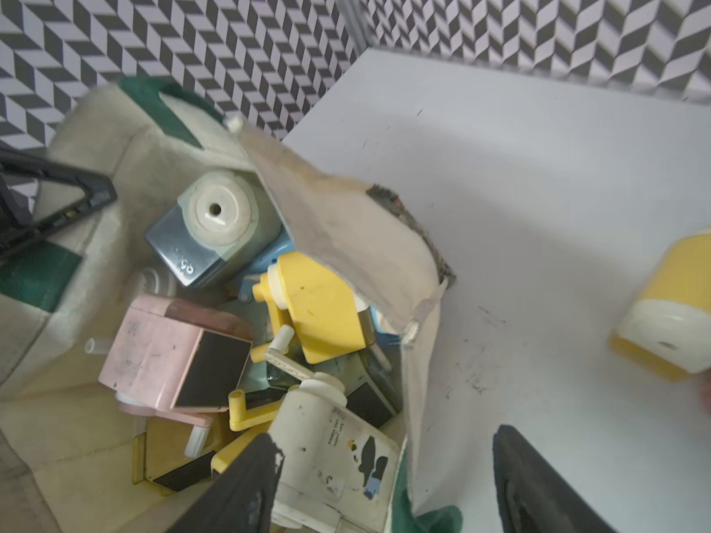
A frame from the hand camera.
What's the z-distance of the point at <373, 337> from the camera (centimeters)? 21.4 cm.
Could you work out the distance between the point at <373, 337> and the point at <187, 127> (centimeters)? 18.0 cm.
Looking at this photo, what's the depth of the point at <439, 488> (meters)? 0.238 m.
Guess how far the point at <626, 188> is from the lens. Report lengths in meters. 0.296 m.
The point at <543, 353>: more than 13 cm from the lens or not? Yes.
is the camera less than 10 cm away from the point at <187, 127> No.
